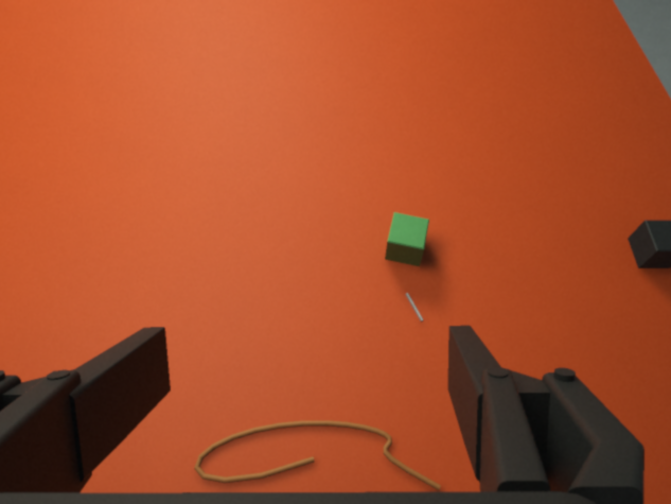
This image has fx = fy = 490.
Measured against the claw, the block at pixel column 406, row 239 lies right.
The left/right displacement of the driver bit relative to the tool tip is five centimetres right.
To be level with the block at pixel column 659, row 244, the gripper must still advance thirty-three centimetres.
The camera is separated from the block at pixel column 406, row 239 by forty-seven centimetres.
